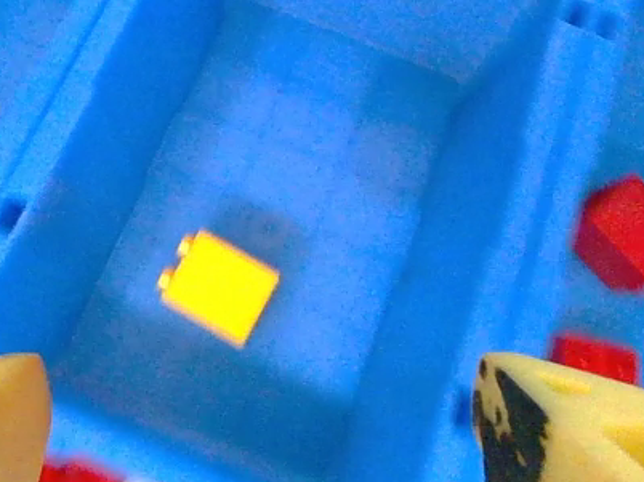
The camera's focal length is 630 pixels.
If a crop mistakenly cut the yellow-orange lego at (220, 287) out of the photo, which half was kept, right or left? right
A person stands in front of the camera, facing it. Which of their hands, left or right, is farther from the small red lego at (630, 239)? right
If the photo were cut vertically halfway between the yellow-orange lego at (220, 287) and the small red lego at (630, 239), would the small red lego at (630, 239) be on the right or left piece? right
